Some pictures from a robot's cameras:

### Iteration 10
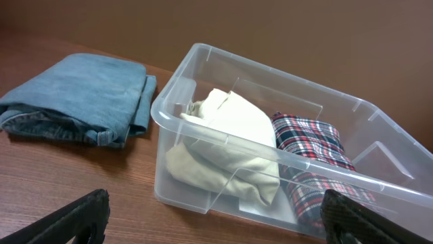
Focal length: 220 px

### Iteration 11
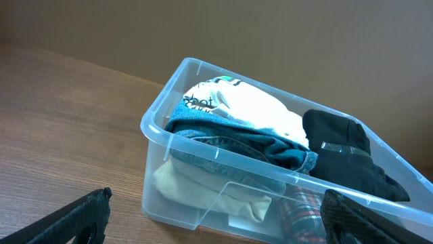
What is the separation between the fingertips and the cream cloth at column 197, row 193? 149 mm
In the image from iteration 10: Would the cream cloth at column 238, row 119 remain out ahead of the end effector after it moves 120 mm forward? yes
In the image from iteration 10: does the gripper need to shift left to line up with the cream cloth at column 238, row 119 no
